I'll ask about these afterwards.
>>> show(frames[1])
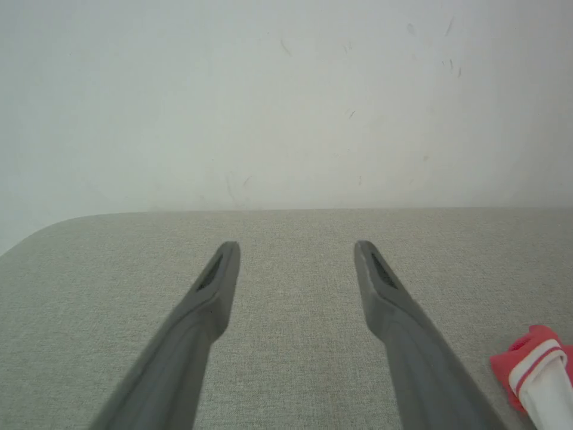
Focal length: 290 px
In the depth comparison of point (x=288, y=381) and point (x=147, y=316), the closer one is point (x=288, y=381).
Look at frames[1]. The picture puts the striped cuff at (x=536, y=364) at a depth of 17.3 cm.
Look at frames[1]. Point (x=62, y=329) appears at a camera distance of 27.5 cm.
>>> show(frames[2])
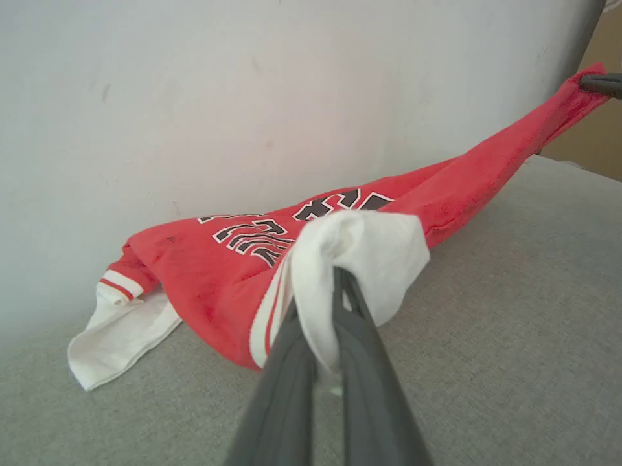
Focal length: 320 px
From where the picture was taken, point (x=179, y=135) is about 33.6 cm away.
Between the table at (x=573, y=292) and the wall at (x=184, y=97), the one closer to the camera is the table.
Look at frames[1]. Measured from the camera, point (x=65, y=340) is 26.3 cm away.
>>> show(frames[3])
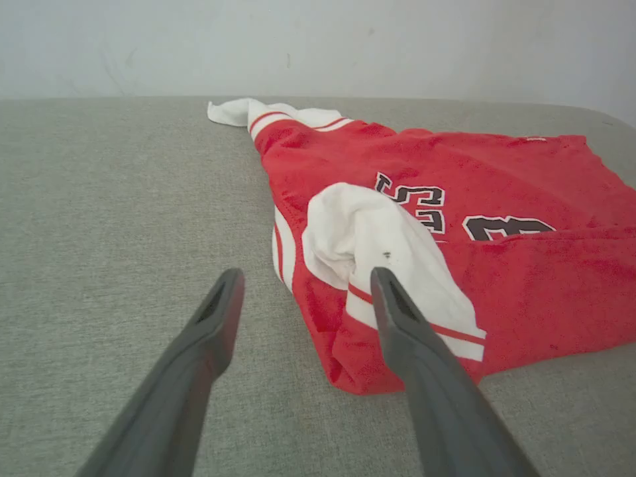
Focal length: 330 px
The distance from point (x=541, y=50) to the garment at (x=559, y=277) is 56.0 cm.
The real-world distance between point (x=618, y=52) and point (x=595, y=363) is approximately 72.8 cm.
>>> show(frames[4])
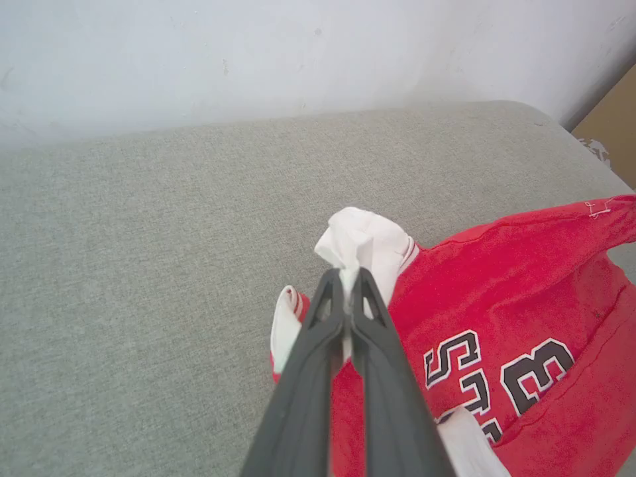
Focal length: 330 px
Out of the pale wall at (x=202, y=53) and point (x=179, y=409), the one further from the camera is the pale wall at (x=202, y=53).
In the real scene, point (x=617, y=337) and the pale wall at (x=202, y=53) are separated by 54.6 cm, point to point.
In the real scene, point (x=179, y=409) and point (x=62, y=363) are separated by 7.2 cm, point to point.
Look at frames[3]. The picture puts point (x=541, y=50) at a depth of 57.2 cm.
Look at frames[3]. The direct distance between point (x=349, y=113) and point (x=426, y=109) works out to 10.6 cm.
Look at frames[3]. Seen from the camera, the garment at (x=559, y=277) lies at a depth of 22.7 cm.
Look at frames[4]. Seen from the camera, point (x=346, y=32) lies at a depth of 45.4 cm.
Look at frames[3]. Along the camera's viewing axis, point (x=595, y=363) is 20.1 cm out.
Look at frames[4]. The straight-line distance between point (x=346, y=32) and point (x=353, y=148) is 21.4 cm.
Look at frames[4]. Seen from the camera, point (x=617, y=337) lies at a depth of 26.5 cm.
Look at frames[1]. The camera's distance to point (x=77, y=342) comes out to 26.1 cm.
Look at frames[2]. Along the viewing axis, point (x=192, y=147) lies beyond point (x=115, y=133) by 4.8 cm.
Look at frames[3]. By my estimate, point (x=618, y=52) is 60.1 cm from the camera.
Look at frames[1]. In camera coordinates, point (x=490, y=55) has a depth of 46.1 cm.
